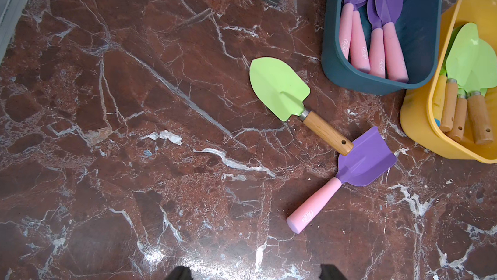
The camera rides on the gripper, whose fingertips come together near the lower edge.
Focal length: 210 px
Can you confirm the loose purple shovel seen at column 364, row 159 lies to the right of the end effector?
Answer: yes
In gripper-forward terms, how far away is the loose green shovel seen at column 280, row 89 from the tips?
Answer: 27.1 centimeters
Looking down the gripper's axis, how far ahead of the tips is the loose purple shovel seen at column 364, row 159?
Answer: 23.5 centimeters
Left/right offset of the loose green shovel seen at column 280, row 89 with respect to the end effector?
Answer: right by 4.0 centimeters
